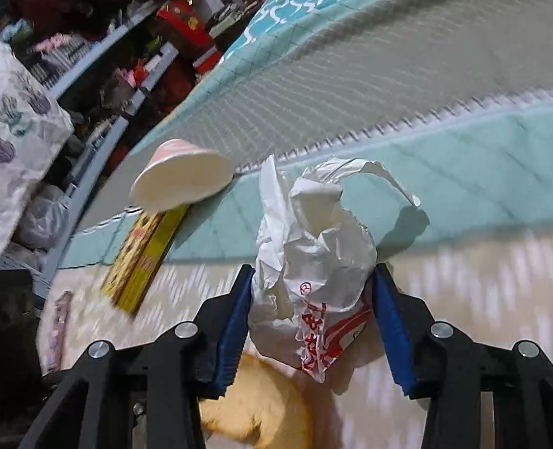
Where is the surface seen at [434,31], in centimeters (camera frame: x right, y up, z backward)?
(13.9, 17.4, -20.5)

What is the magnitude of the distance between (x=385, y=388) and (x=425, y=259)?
2.27 inches

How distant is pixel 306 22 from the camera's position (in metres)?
0.355

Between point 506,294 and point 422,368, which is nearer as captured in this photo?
point 422,368

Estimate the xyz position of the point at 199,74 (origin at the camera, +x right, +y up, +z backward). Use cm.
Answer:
(-54.5, 100.1, -183.0)

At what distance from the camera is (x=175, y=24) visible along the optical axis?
1.554 meters

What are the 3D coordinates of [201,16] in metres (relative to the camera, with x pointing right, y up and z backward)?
(-0.587, 1.470, -1.756)

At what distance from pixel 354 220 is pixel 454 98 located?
12.2cm

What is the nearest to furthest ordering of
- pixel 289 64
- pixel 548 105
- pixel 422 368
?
pixel 422 368 < pixel 548 105 < pixel 289 64

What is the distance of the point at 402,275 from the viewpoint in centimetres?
12.2

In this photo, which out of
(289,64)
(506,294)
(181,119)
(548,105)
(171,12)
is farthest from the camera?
(171,12)

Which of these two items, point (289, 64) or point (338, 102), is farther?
point (289, 64)

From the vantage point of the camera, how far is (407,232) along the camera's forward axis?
132mm

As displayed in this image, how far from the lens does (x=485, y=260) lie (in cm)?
10.0

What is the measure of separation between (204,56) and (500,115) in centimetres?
201.3

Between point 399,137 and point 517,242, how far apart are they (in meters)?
0.098

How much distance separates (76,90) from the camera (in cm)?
111.2

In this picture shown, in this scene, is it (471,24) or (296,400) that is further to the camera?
(471,24)

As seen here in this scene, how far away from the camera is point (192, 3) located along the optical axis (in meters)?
1.683

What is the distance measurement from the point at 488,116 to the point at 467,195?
0.187 feet

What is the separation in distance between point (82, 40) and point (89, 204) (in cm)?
94.0

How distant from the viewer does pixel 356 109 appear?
0.691 ft

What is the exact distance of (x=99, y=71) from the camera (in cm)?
125.1
